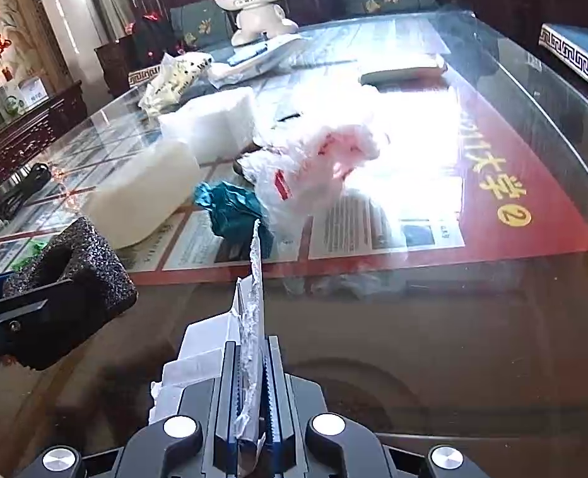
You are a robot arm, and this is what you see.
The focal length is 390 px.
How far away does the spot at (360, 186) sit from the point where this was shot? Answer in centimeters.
about 29.1 centimeters
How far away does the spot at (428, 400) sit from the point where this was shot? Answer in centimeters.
about 14.8 centimeters
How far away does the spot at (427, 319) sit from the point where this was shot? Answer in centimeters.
about 18.2 centimeters
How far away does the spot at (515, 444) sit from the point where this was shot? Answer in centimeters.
about 12.1 centimeters
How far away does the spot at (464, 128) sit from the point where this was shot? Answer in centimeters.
about 33.7 centimeters
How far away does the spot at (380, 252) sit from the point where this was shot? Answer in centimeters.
about 22.8 centimeters
